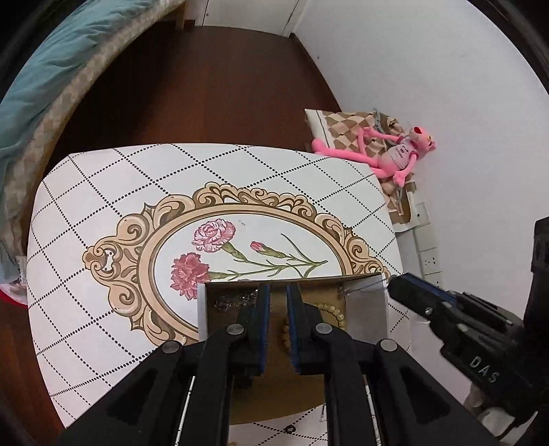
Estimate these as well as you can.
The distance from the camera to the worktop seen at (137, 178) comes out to 21.5 cm.
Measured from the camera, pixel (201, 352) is 7.2 cm away.
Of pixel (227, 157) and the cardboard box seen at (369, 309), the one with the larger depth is pixel (227, 157).
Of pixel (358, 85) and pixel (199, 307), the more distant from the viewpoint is pixel (358, 85).
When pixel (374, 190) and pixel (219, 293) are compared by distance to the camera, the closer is pixel (219, 293).
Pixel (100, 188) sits 19.3 cm from the camera.
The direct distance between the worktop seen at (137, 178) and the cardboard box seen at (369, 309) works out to 31.6 cm.
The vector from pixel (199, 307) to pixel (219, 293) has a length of 7.0 cm.
